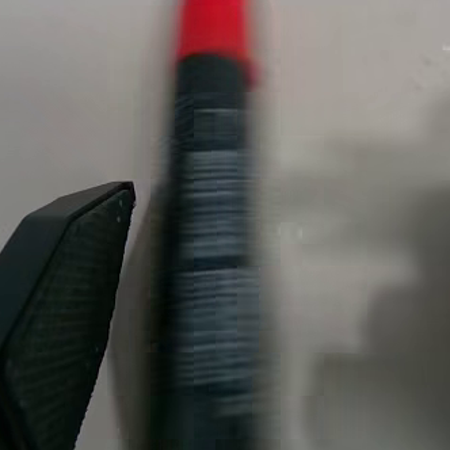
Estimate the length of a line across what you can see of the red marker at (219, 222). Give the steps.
Physical size ~ 1.6 cm
Edges: (162, 221), (254, 224)
Apparent size = sqrt((254 - 162)**2 + (224 - 221)**2) = 92 px
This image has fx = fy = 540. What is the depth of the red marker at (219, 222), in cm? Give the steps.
Distance from the camera = focal length * physical size / apparent size = 540 * 1.6 / 92 = 9.4 cm
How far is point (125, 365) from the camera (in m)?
0.092
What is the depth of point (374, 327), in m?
0.093
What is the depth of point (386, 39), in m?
0.116
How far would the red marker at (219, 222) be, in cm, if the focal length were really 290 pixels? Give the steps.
Distance from the camera = focal length * physical size / apparent size = 290 * 1.6 / 92 = 5.0 cm
